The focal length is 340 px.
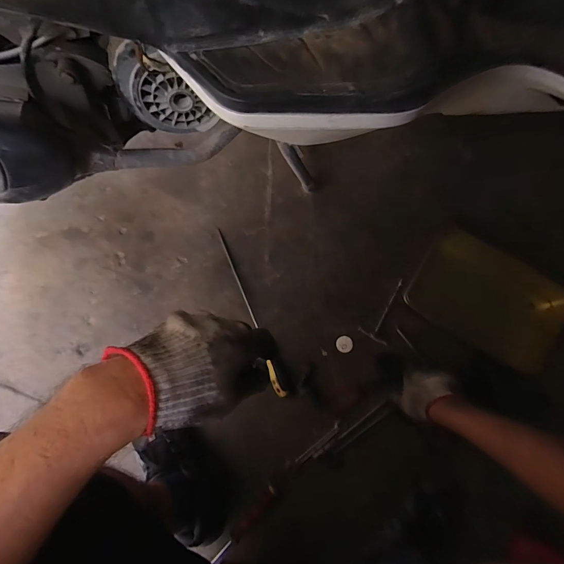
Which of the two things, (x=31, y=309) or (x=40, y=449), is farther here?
(x=31, y=309)

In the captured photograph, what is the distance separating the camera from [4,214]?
2.665ft

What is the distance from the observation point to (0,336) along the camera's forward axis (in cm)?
72.8

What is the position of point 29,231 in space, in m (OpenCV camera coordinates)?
(-0.588, -0.117, 0.788)

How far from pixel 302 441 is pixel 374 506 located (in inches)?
6.72

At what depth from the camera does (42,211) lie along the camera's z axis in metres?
0.805

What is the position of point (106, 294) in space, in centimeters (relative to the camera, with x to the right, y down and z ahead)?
(-39.6, 2.8, 76.1)

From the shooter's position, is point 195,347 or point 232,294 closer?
point 195,347

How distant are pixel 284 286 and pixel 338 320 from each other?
5.67 inches

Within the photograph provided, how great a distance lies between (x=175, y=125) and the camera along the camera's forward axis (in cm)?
53.4

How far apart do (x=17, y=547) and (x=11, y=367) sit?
0.699 metres

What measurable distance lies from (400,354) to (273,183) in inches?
20.02

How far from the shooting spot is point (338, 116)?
0.359m

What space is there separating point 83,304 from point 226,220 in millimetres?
374

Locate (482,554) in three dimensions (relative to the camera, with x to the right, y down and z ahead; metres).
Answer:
(0.343, 0.465, 0.566)

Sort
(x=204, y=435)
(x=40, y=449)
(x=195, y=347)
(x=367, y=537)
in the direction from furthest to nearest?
(x=204, y=435), (x=367, y=537), (x=195, y=347), (x=40, y=449)

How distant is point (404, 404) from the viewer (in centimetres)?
60.5

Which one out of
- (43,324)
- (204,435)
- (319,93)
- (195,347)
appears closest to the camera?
(195,347)

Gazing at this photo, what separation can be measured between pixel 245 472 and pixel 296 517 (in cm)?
12.1

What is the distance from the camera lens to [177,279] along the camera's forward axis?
77.1 centimetres

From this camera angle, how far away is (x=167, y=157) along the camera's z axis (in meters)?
0.539

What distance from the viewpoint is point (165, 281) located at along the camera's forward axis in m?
0.769

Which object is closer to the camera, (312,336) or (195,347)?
(195,347)
